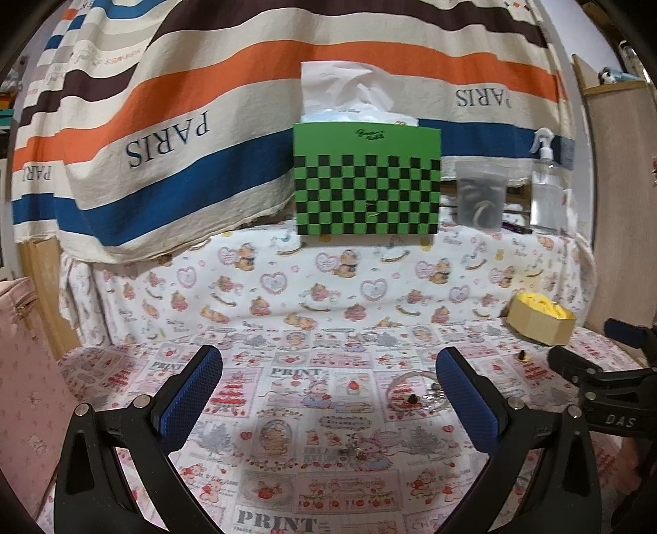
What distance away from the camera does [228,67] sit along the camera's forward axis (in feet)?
0.738

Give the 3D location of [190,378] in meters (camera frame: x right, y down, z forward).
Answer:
(-0.050, 0.038, 0.077)

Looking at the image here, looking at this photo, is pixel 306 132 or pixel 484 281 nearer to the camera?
pixel 306 132

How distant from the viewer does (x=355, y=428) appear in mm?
185

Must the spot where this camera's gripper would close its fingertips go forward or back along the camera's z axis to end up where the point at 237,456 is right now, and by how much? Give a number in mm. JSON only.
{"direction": "forward", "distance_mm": 22}

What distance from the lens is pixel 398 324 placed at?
35.8 cm

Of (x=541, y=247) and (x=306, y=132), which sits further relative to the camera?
(x=541, y=247)

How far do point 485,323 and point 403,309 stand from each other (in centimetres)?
14.8

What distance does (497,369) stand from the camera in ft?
0.764

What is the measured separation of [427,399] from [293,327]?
0.691ft

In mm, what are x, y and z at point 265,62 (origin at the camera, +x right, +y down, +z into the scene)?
(-79, -272, 233)

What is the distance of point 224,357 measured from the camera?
0.287 meters

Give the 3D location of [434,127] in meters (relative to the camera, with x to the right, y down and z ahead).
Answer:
(0.180, -0.245, 0.342)

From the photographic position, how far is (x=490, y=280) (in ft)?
1.086

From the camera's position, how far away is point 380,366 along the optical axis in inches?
10.54

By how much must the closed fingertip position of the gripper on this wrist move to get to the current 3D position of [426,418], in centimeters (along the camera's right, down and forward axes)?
(9.1, 9.6, 5.8)

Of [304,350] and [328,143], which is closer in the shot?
[328,143]

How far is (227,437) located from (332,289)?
0.220 metres

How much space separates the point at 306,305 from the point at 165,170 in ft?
0.868

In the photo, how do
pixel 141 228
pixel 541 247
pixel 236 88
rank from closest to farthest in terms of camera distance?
pixel 236 88 < pixel 141 228 < pixel 541 247

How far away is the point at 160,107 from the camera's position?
22.1cm

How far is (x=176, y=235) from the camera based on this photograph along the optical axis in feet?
0.965

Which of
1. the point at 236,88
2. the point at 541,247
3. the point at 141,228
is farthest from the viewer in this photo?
the point at 541,247

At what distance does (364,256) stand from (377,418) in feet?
0.639

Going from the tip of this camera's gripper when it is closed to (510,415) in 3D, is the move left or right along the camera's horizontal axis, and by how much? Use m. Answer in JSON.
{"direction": "right", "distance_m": 0.057}

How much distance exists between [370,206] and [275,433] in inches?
9.88

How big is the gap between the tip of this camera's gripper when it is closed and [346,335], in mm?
211
